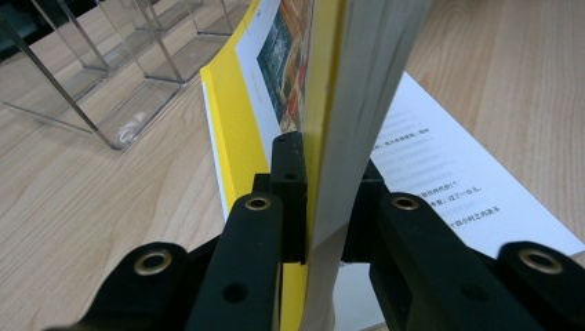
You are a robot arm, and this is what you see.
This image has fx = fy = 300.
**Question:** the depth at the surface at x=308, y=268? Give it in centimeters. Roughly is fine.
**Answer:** Its depth is about 8 centimeters.

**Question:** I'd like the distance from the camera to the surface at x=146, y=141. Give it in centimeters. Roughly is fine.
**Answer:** 23 centimeters or so.

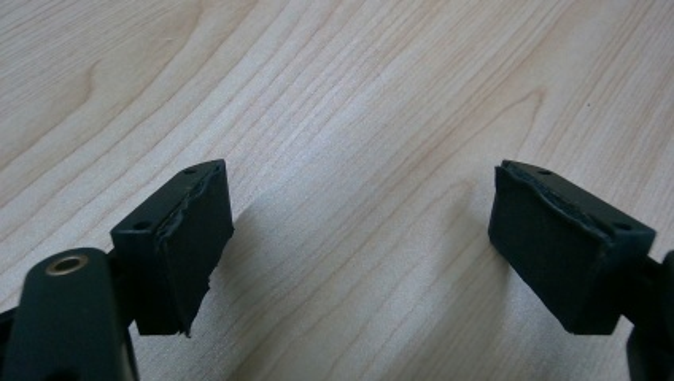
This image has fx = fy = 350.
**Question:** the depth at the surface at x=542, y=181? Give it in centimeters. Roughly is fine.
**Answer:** Its depth is about 8 centimeters.

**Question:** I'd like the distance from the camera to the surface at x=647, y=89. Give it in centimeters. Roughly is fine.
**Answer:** 12 centimeters or so.

